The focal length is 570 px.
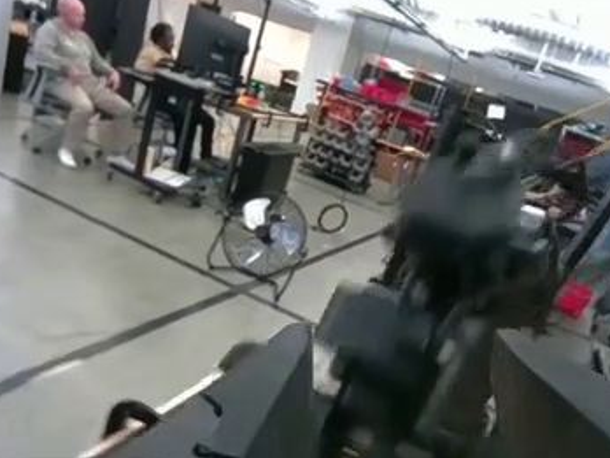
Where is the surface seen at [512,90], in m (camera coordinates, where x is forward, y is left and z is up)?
(5.158, -1.931, 1.285)

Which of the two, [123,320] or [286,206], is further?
[286,206]

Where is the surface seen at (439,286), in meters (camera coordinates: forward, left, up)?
(0.277, -0.067, -0.029)

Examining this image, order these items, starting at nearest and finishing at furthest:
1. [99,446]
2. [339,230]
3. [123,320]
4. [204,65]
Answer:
1. [99,446]
2. [123,320]
3. [204,65]
4. [339,230]

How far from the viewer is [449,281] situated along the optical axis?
278mm

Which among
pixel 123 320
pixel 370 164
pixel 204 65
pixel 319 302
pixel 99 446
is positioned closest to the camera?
pixel 99 446

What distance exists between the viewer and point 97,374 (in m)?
2.297

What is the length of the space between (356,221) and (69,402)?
11.303 feet

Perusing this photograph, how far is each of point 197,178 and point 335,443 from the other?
14.451 feet

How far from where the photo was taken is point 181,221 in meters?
4.238

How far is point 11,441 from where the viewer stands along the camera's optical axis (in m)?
1.864

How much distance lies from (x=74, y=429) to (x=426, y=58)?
14.559 ft

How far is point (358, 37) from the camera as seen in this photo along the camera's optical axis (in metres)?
5.313

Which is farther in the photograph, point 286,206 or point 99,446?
point 286,206

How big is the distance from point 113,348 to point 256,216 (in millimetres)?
1305

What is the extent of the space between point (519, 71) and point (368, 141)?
153.1 cm

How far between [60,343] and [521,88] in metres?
4.419

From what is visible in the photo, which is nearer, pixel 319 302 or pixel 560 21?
pixel 319 302

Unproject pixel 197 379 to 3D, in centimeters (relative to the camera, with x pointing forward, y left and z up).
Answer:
(243.9, 45.3, -64.3)

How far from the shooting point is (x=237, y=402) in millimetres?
74

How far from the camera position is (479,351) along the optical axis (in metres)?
0.288

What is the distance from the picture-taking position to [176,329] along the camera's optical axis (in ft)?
9.147

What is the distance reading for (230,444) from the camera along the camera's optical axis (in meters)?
0.062
